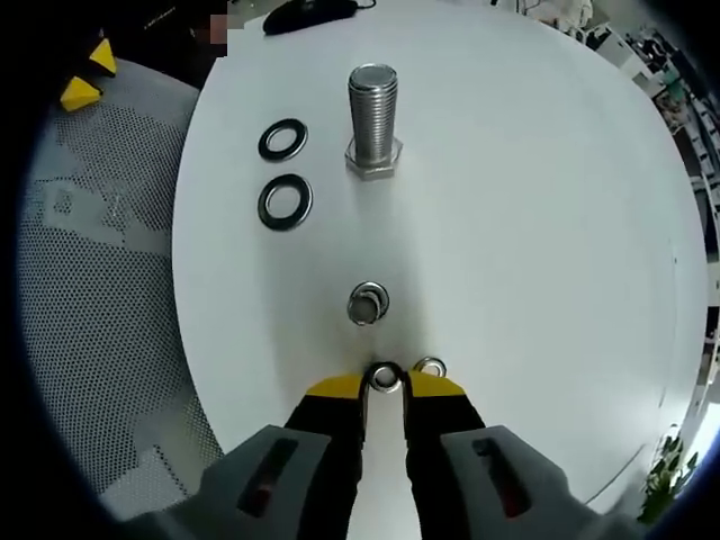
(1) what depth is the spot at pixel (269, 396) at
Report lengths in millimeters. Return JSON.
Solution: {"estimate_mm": 121}
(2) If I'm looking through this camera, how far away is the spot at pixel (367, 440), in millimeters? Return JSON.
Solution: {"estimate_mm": 118}
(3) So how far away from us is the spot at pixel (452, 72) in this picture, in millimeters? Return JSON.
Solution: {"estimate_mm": 142}
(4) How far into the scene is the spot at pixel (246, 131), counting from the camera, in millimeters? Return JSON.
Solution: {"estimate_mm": 138}
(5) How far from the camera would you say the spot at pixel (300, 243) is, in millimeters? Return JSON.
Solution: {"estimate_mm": 129}
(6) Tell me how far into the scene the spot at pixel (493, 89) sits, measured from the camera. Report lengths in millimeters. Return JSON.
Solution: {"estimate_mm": 140}
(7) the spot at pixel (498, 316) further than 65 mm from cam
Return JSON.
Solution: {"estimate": true}
